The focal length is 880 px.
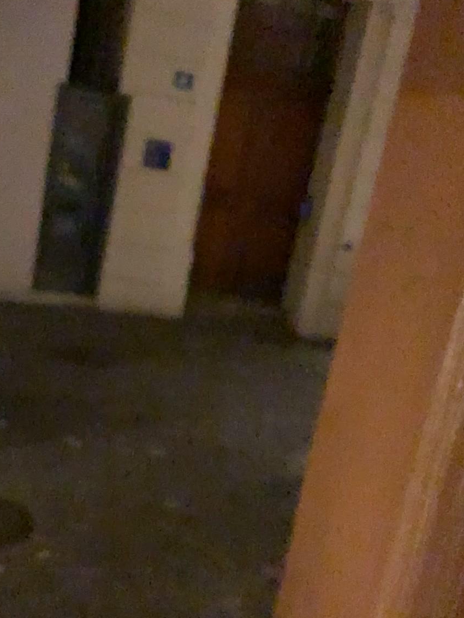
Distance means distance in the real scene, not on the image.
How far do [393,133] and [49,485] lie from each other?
2554 mm

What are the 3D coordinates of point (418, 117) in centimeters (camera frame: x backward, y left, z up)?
(-287, -59, 61)

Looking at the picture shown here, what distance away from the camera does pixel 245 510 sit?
4688mm

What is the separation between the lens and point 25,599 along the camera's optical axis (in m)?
3.31

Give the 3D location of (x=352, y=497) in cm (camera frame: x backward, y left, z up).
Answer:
(-289, -39, -61)

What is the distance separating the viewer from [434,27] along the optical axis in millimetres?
2860

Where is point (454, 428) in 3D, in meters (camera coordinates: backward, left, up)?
(-2.29, -0.57, -0.30)

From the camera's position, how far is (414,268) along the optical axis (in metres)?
2.75

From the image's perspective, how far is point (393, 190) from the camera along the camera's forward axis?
3.01m

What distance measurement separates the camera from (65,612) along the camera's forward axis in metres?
3.28

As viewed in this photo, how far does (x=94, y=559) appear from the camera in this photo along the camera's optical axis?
12.4ft

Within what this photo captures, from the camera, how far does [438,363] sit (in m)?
2.44

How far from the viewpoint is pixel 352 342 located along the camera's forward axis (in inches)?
122
